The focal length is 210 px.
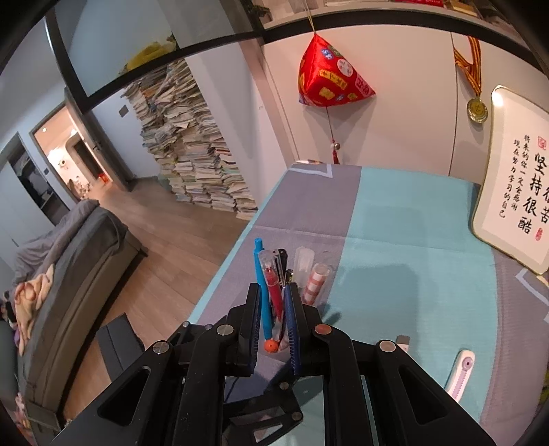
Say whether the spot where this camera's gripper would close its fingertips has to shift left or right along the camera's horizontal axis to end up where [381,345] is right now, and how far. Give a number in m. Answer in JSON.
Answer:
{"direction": "right", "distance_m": 0.040}

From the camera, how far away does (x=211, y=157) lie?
1.003m

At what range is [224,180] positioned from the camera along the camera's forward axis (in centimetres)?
109.4

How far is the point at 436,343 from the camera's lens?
6.40 inches

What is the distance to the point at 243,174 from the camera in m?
0.846

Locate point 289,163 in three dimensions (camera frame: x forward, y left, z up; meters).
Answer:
(0.713, -0.059, 0.250)

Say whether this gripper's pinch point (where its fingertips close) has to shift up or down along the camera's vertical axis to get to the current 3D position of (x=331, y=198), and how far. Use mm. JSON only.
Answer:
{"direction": "up", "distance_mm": 100}

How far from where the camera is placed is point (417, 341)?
6.94 inches

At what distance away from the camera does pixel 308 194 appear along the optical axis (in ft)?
1.291

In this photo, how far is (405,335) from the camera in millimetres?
188

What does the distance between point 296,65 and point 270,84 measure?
0.367 feet

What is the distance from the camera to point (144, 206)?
193.9 centimetres

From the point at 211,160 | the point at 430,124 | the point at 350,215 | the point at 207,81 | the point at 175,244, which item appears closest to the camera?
the point at 350,215

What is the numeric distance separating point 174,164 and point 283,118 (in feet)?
3.059

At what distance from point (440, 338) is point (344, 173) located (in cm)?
34.4

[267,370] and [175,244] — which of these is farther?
[175,244]

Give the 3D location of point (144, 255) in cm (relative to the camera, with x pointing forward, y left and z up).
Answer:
(132.4, 92.7, -15.1)

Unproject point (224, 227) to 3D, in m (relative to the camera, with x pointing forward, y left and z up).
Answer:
(1.254, 0.291, 0.042)

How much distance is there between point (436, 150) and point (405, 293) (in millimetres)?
468

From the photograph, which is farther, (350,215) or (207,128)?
(207,128)

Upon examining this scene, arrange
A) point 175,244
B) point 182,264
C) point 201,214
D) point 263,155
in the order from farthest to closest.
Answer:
point 201,214 > point 175,244 > point 182,264 > point 263,155

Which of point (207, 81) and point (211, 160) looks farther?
point (211, 160)

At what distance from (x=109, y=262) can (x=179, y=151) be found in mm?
842

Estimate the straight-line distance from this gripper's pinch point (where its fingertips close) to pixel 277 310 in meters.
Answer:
0.044

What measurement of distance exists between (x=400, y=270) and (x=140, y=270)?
1507mm

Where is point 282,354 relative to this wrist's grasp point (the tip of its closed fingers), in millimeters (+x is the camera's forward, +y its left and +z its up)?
(92, -10, -106)

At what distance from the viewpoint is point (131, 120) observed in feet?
5.135
